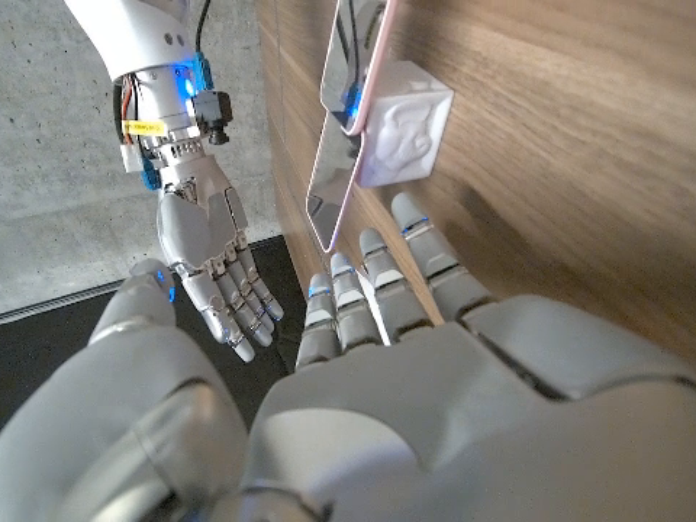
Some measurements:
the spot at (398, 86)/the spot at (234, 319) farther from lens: the spot at (234, 319)
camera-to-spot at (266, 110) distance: 89 centimeters
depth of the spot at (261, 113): 89 centimeters
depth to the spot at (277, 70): 66 centimeters
